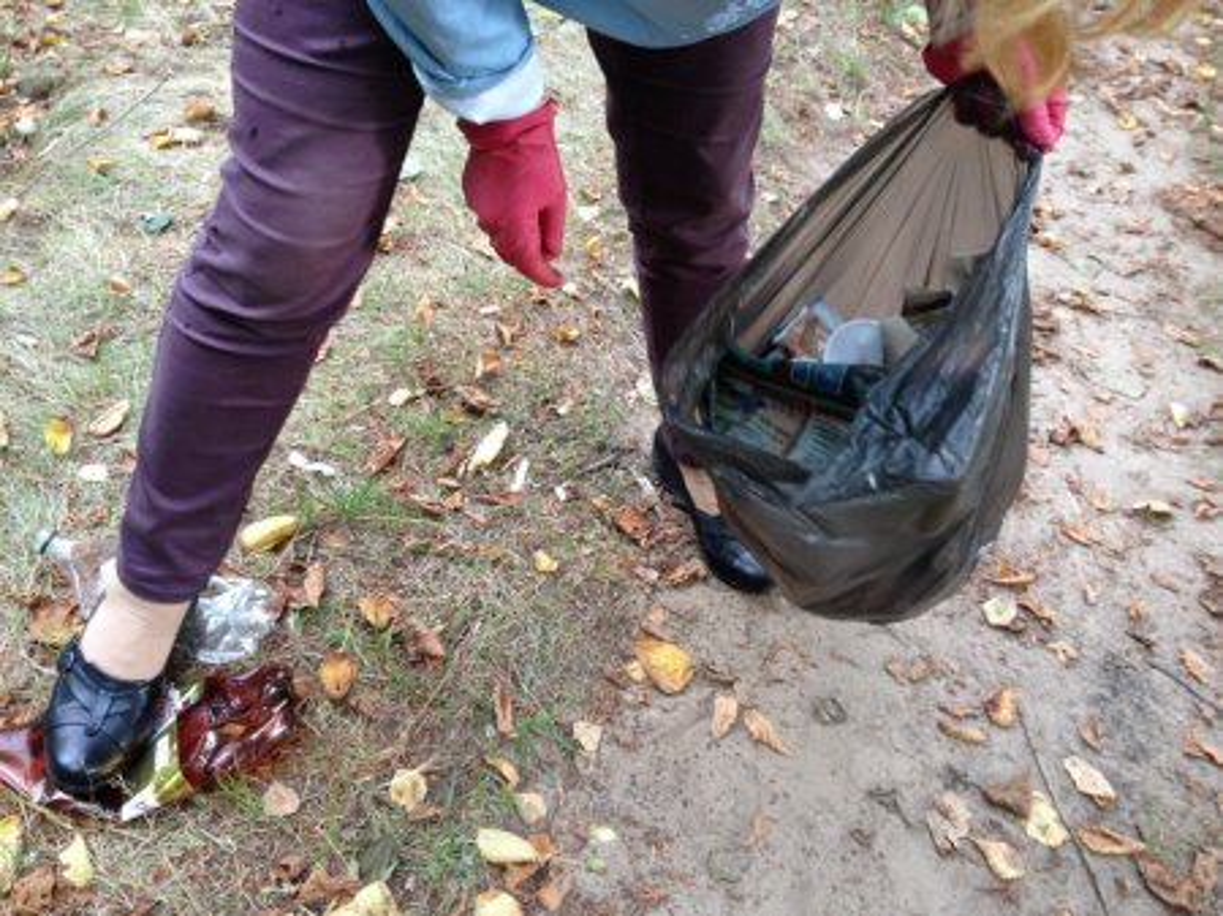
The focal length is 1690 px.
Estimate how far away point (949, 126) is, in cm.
183.5
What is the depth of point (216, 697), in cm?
183.7
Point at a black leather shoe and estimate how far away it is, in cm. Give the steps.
Position in the image: (710, 531)
Endpoints: (656, 430), (756, 591)
Apparent size = √((756 - 656)² + (591 - 430)²) = 190 px
Real size ≈ 23.6 cm
Distance from the camera = focal length · real size / apparent size = 1690 · 23.6 / 190 = 209.9 cm
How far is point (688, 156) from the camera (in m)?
1.79
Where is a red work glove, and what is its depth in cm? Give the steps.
Position in the image: (517, 191)
Endpoints: (504, 120), (539, 284)
Apparent size = √((539 - 504)² + (284 - 120)²) = 168 px
Real size ≈ 15.6 cm
Distance from the camera = focal length · real size / apparent size = 1690 · 15.6 / 168 = 156.9 cm
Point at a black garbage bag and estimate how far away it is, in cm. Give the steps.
Position in the image: (892, 428)
Endpoints: (811, 607), (947, 96)
Apparent size = √((947 - 811)² + (607 - 96)²) = 529 px
Real size ≈ 53.4 cm
Distance from the camera = focal length · real size / apparent size = 1690 · 53.4 / 529 = 170.6 cm
